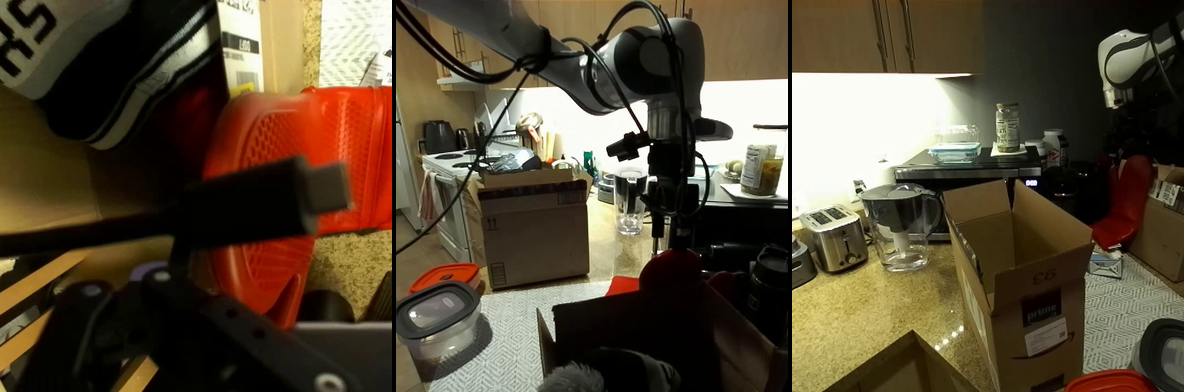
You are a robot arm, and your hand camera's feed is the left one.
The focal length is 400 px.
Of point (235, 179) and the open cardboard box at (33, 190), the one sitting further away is the open cardboard box at (33, 190).
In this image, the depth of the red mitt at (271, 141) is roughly 0.205 metres.
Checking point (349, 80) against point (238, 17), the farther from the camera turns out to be point (349, 80).
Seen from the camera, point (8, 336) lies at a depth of 0.608 metres.
